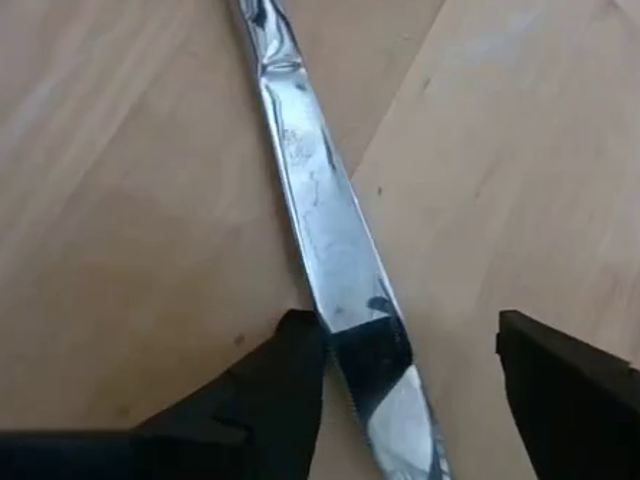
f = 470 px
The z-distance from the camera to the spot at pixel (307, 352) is 3.6in.
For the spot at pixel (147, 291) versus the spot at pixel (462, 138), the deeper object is the spot at pixel (462, 138).
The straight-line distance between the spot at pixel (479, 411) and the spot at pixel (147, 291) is 3.4in.
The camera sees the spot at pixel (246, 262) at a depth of 4.0in.
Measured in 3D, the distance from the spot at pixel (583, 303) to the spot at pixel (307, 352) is 3.5in.
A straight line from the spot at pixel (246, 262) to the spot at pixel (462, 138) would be 2.5in long.
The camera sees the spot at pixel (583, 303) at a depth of 5.1in.
